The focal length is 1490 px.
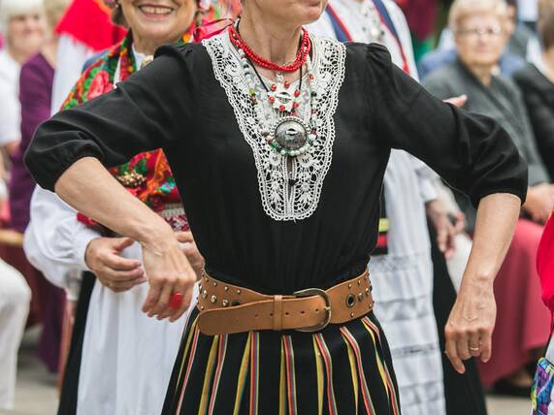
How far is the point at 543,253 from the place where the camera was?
3.31 metres

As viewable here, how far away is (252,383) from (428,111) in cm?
69

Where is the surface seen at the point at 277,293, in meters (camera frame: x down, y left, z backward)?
(0.18, 0.00, -3.10)

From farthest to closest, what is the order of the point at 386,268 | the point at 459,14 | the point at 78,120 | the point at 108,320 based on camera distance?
the point at 459,14
the point at 386,268
the point at 108,320
the point at 78,120

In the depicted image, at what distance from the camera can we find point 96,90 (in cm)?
416

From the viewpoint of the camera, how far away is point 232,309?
310 centimetres

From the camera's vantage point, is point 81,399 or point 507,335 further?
point 507,335

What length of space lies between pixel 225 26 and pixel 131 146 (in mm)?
769

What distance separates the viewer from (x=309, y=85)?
10.4ft

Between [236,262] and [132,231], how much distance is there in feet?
0.96

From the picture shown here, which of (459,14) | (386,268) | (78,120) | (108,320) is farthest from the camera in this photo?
(459,14)

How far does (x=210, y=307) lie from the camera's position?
316 centimetres

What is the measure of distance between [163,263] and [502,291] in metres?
4.93

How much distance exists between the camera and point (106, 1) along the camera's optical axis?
16.9ft

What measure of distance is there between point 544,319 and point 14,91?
3232mm

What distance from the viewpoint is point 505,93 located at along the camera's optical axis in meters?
7.49

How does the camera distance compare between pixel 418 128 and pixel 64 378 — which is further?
pixel 64 378

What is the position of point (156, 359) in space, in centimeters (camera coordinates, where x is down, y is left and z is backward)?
(41, 32, -401)

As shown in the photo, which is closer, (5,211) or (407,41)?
(407,41)

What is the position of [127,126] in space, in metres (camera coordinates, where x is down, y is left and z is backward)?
(-0.17, 0.30, -3.03)

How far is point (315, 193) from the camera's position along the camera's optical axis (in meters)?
3.09

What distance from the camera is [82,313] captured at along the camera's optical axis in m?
4.24

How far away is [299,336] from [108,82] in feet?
4.37
